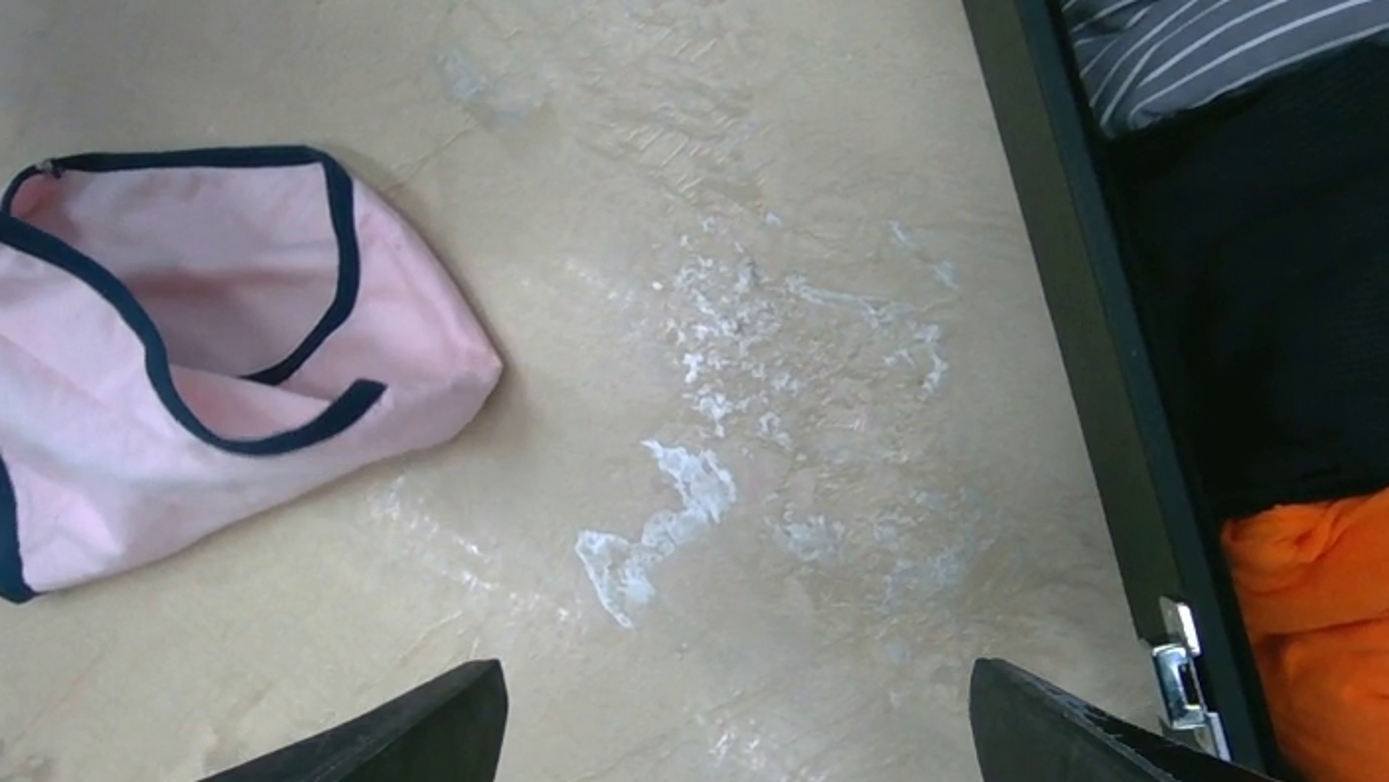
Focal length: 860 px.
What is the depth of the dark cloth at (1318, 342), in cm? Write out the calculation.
Real span ~ 8.5 cm
Edge pixels: (1268, 88), (1349, 494)
Apparent span = sqrt((1349 - 1268)**2 + (494 - 88)**2) = 414 px
Distance = focal length * real span / apparent span = 860 * 8.5 / 414 = 17.7 cm
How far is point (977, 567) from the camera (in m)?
0.24
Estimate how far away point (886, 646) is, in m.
0.25
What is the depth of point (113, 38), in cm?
32.4
